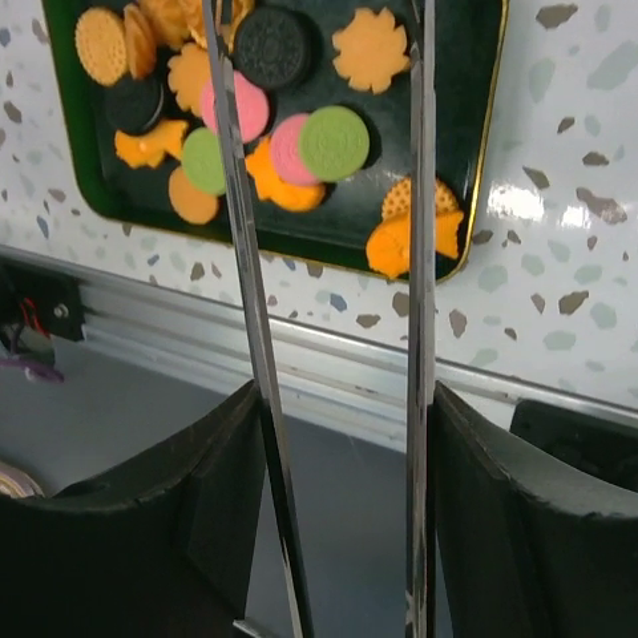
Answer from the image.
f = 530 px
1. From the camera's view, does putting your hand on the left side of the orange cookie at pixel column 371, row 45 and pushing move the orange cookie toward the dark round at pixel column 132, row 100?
No
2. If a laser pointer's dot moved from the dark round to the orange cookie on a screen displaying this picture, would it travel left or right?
Right
